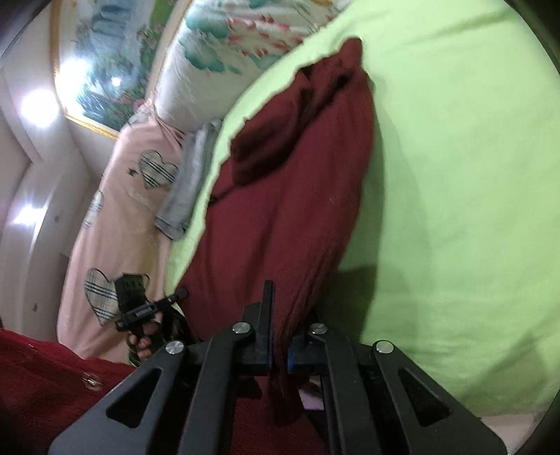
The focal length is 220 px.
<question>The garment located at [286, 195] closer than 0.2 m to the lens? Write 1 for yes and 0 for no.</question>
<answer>0</answer>
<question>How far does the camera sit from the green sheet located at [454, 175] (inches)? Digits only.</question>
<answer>3.5</answer>
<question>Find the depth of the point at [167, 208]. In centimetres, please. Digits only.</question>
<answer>84.1</answer>
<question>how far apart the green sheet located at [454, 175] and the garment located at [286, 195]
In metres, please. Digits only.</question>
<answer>0.183</answer>
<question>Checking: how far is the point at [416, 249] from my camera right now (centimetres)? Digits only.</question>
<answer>10.1</answer>
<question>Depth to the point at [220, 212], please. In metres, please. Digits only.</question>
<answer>0.430</answer>
